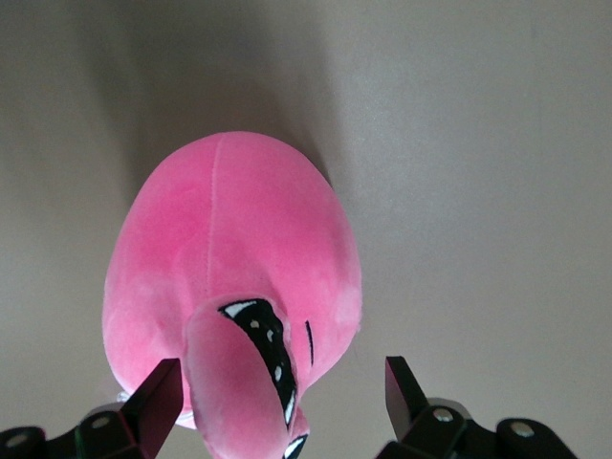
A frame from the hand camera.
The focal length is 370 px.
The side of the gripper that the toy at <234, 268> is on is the left.
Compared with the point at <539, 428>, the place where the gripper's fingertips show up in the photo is higher.
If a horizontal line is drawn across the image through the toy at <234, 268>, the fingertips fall below it.
